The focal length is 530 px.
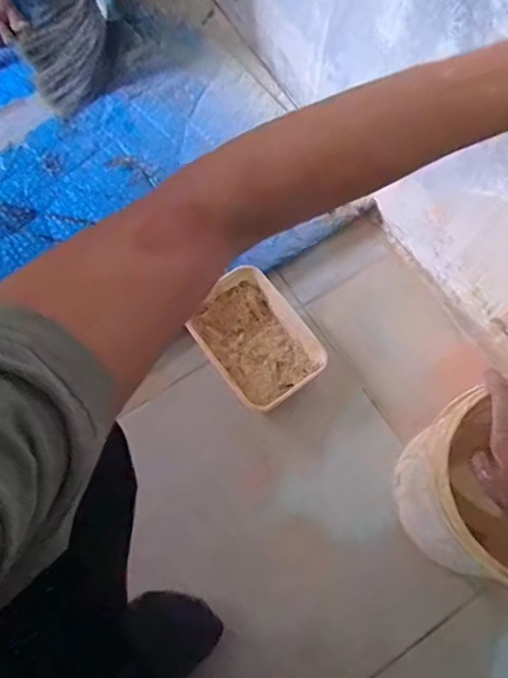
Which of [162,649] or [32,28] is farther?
[32,28]

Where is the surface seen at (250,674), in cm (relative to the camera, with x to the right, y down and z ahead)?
(-0.4, 35.6, 56.7)

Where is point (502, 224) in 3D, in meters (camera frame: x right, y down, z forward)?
(0.261, -0.120, 0.562)

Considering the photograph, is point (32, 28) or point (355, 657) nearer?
point (355, 657)

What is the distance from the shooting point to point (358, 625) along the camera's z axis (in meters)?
0.598

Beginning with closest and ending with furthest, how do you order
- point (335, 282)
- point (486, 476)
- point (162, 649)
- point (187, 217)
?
1. point (187, 217)
2. point (486, 476)
3. point (162, 649)
4. point (335, 282)

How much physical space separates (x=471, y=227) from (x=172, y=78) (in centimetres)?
50.6

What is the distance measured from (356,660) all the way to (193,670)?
0.175 meters

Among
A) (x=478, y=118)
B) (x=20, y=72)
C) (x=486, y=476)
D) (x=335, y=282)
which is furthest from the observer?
(x=20, y=72)

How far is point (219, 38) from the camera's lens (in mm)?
865

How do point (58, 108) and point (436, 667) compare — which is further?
point (58, 108)

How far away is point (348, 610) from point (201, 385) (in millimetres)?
315

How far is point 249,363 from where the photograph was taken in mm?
678

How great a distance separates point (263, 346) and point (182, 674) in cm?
37.5

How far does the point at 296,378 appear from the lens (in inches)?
26.16

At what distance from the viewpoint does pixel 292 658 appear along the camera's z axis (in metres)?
0.580

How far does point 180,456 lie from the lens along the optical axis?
64.9cm

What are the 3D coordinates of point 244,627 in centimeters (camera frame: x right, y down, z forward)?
(-1.1, 31.7, 58.7)

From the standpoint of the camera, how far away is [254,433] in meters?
0.669

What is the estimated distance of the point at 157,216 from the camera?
0.267 m

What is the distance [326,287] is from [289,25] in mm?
367

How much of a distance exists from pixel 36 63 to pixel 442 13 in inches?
25.82

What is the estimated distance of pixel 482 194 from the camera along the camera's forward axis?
570 mm
